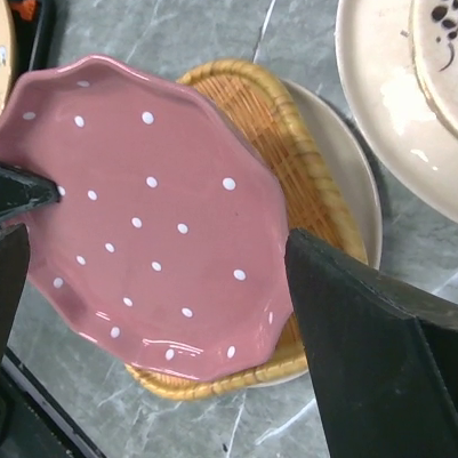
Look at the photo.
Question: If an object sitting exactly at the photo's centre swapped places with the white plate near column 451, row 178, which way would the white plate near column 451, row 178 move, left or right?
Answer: Left

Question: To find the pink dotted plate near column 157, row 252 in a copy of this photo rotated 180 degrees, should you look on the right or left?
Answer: Right

